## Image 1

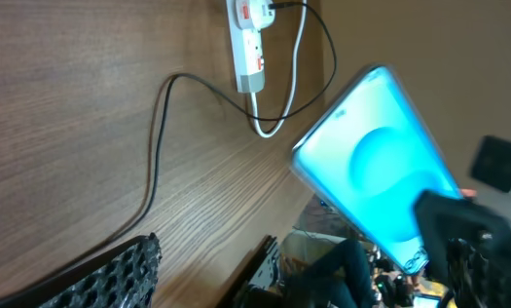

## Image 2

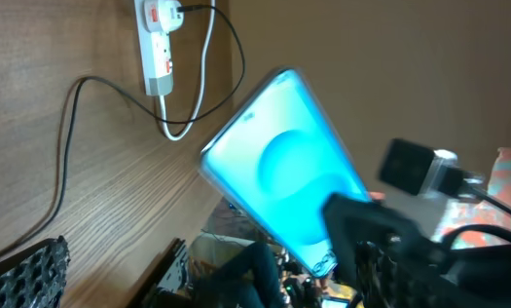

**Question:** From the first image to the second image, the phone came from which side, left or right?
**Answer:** Right.

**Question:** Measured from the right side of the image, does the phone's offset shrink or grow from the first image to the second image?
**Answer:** Grow.

